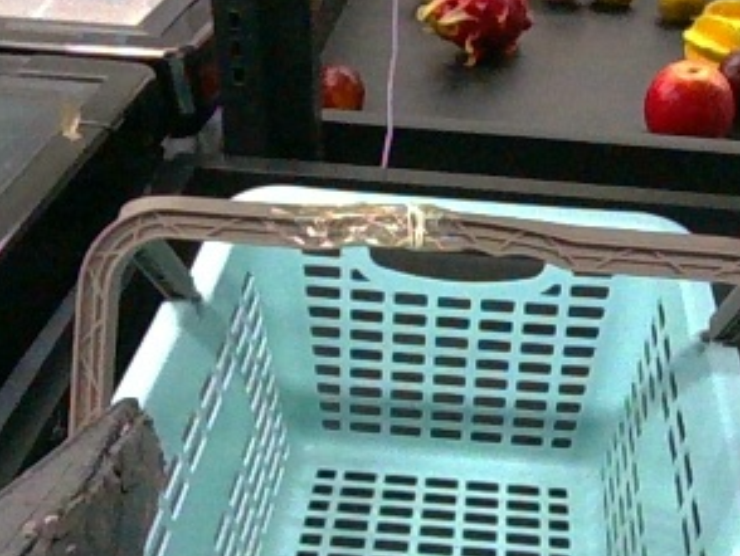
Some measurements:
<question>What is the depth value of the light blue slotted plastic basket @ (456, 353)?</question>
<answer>66.9 centimeters</answer>
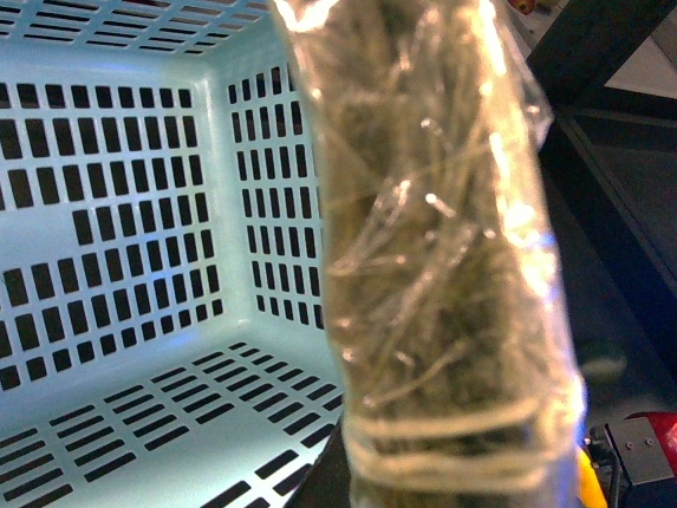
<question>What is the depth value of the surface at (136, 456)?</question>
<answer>24.3 centimeters</answer>
